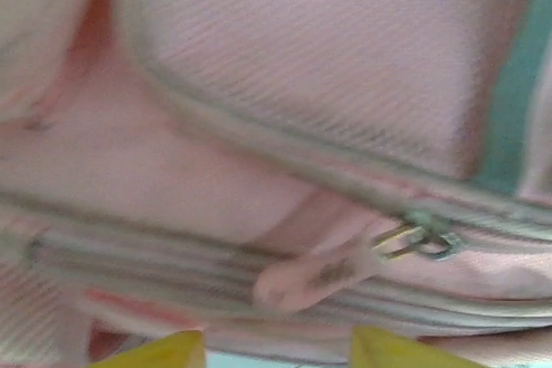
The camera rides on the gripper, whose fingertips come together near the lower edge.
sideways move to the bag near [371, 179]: Right by 2.0 centimetres
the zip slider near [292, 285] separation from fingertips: 1.4 centimetres
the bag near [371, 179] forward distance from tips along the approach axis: 1.6 centimetres
